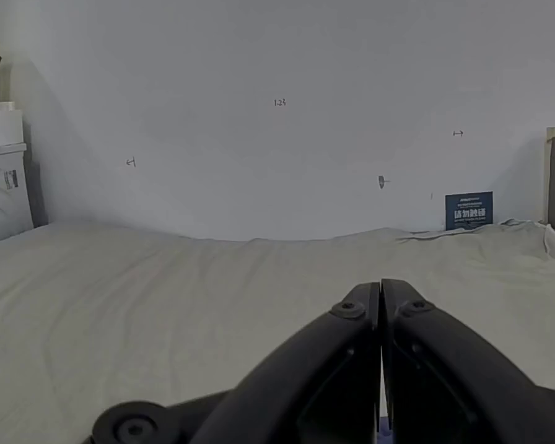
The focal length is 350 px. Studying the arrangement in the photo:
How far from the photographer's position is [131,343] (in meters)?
0.67

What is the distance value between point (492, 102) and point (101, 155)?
1.56 metres

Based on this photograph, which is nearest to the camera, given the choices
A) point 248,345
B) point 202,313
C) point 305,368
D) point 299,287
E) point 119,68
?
point 305,368

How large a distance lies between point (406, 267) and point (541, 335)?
427 mm

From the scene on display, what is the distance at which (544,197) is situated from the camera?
963 millimetres

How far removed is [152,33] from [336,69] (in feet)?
2.45

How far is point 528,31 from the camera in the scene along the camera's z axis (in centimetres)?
86.8

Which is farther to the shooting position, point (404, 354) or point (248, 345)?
point (248, 345)

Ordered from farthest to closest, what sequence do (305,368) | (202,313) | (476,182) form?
(476,182) > (202,313) > (305,368)

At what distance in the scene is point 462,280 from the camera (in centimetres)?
73.8

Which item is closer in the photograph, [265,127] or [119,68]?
[265,127]

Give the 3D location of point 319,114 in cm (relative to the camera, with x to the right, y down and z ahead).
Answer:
(13.5, -36.1, 114.6)

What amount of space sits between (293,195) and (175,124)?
0.52m

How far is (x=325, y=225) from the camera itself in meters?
1.25

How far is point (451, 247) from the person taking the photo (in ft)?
3.13

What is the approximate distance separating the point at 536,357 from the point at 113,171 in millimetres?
1525

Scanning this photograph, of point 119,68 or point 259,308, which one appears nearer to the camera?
point 259,308

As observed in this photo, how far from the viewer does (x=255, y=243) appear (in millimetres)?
1210

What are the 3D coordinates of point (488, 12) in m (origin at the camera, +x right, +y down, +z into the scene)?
(0.697, -0.706, 0.888)

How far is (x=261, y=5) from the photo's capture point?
1083 mm

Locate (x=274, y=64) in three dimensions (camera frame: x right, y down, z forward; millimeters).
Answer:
(-30, -530, 1134)

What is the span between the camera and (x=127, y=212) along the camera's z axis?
1455 mm

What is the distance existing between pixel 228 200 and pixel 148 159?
37.0cm
